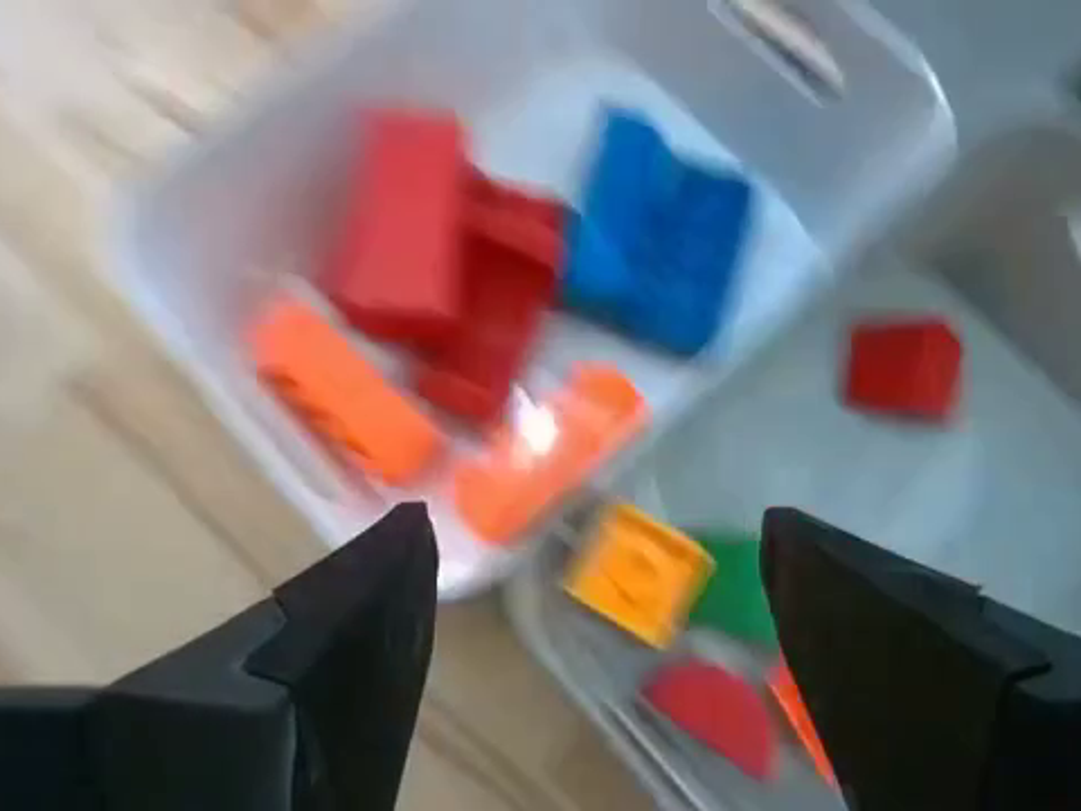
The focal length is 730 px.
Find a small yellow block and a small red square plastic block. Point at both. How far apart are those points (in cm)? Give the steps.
Small yellow block: at (640, 573), depth ≈ 22.3 cm
Small red square plastic block: at (904, 363), depth ≈ 24.5 cm
Difference in the image plane ≈ 11.3 cm
Depth difference = 24.5 - 22.3 = 2.2 cm
Straight-line distance = sqrt(difference in the image plane^2 + depth difference^2) = sqrt(11.3^2 + 2.2^2) = 11.5 cm
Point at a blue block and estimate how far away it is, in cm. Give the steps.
Location: (658, 228)
Opposite edges: (628, 335), (681, 160)
Apparent size = sqrt((681 - 628)^2 + (335 - 160)^2) = 183 px
Actual size ≈ 6.1 cm
Depth = focal length * actual size / apparent size = 730 * 6.1 / 183 = 24.3 cm
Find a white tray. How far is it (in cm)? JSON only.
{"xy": [519, 64], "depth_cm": 26.2}
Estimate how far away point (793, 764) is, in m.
0.22
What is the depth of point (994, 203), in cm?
21.9
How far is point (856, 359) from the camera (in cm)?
25.4
